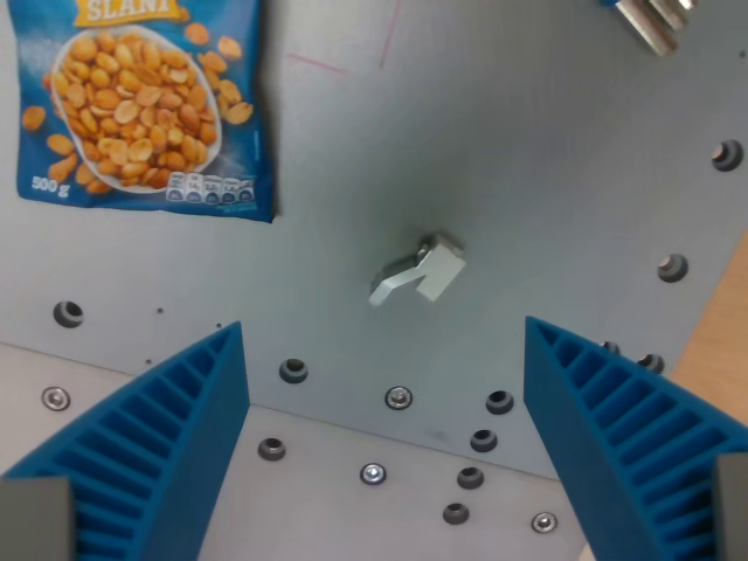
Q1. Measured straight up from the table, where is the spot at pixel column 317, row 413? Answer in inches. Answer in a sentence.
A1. Measured up from the table, the spot at pixel column 317, row 413 is at 0.0 inches.

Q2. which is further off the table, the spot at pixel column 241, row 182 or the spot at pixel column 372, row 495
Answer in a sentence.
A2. Of the spot at pixel column 241, row 182 and the spot at pixel column 372, row 495, the spot at pixel column 241, row 182 is higher.

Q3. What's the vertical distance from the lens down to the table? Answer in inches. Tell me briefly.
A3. The camera is 15.6 inches above the table.

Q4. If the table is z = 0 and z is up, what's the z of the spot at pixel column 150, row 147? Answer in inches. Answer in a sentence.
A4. Relative to the table, the height of the spot at pixel column 150, row 147 is 0.9 inches.

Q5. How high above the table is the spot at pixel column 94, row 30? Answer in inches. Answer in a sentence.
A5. Measured up from the table, the spot at pixel column 94, row 30 is at 1.3 inches.

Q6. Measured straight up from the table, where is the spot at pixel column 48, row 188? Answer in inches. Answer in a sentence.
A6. Relative to the table, the height of the spot at pixel column 48, row 188 is 0.8 inches.

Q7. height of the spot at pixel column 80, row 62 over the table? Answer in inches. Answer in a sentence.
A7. The spot at pixel column 80, row 62 is 1.1 inches above the table.

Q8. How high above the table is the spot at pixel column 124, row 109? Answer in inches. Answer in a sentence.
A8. Relative to the table, the height of the spot at pixel column 124, row 109 is 1.1 inches.

